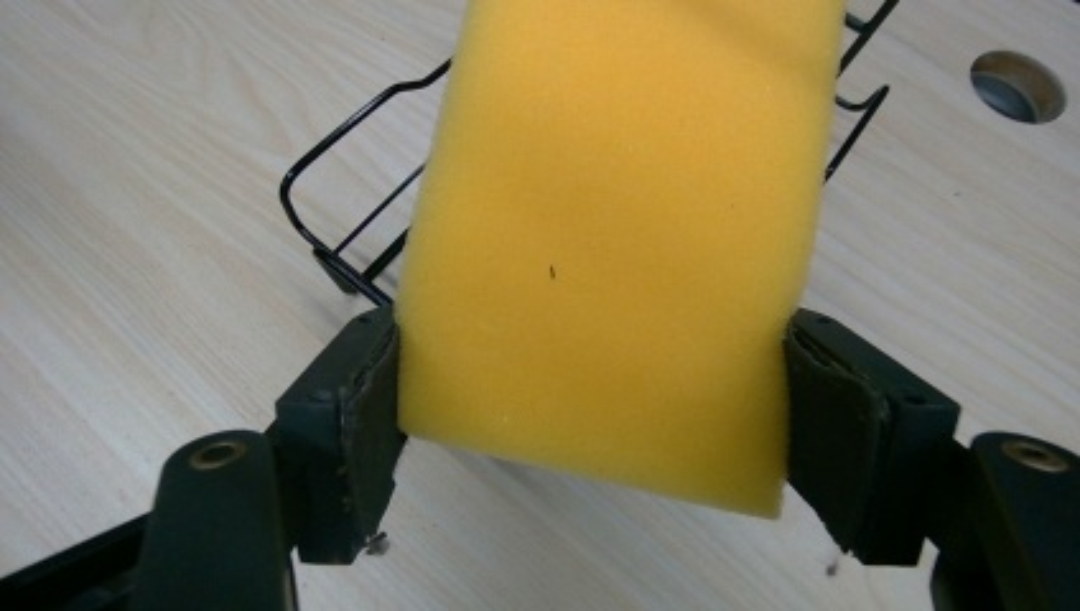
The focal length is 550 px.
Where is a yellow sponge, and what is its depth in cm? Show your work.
Location: (612, 235)
Opposite edges: (418, 208), (807, 258)
Apparent size = √((807 - 418)² + (258 - 208)²) = 392 px
Actual size ≈ 6.7 cm
Depth = focal length · actual size / apparent size = 550 · 6.7 / 392 = 9.4 cm
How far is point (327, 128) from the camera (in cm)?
26.4
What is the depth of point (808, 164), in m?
0.09
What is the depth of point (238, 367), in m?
0.22
